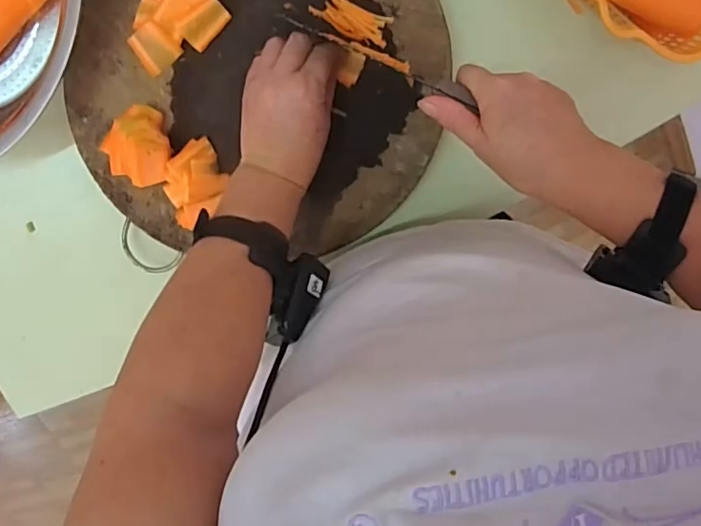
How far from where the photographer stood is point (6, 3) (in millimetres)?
420

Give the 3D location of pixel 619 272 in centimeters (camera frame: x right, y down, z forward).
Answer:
(18.3, 1.2, 37.1)

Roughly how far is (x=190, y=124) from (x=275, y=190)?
124 mm

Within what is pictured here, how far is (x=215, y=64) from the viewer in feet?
1.532

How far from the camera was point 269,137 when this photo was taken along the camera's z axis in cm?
43.0

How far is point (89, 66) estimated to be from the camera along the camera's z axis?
17.75 inches

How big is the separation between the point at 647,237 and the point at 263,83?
0.968ft

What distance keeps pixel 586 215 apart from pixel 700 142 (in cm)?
108.2

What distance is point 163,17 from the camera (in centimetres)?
43.7

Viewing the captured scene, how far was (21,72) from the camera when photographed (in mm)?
479

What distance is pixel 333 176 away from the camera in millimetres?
505

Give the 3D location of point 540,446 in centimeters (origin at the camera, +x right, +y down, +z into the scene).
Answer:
(6.6, 6.6, 19.1)

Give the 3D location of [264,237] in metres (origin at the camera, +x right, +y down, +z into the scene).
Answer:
(-0.059, -0.017, 0.404)

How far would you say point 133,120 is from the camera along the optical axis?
44.4 cm

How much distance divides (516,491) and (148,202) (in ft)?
1.345

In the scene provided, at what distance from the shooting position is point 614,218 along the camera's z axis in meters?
0.352
